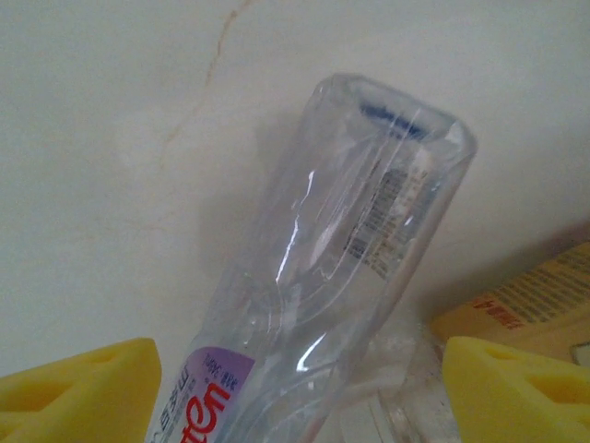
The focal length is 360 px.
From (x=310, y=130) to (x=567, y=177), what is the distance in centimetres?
11.2

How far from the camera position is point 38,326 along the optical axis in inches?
6.20

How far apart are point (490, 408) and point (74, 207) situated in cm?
15.6

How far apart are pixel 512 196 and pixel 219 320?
0.12 meters

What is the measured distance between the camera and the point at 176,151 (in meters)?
0.14

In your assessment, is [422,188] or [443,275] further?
[443,275]

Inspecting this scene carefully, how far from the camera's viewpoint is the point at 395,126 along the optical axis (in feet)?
0.31

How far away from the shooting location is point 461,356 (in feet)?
0.28

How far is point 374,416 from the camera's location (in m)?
0.13

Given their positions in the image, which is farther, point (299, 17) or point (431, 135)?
point (299, 17)

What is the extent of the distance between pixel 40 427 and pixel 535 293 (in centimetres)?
14.0

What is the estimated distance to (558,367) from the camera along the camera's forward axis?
0.07 m

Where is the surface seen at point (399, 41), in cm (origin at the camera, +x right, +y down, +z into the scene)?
(3.9, -6.7, 13.5)

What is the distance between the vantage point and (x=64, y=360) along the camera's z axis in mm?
78

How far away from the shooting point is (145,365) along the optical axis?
0.09m

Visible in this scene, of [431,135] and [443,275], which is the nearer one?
[431,135]

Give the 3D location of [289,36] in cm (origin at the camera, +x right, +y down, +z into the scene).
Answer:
(-0.2, -6.9, 13.5)

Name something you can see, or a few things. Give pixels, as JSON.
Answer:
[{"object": "clear bottle", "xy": [341, 250]}]
